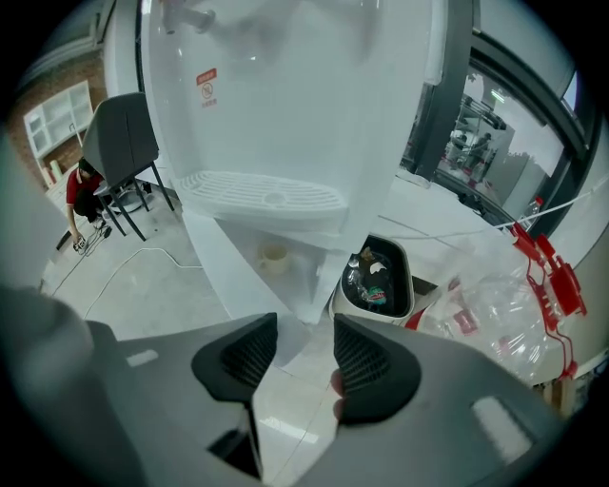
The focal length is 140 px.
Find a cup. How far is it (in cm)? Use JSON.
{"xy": [273, 258], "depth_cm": 41.9}
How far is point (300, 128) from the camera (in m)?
0.11
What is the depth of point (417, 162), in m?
0.45
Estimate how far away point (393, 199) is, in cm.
38.6
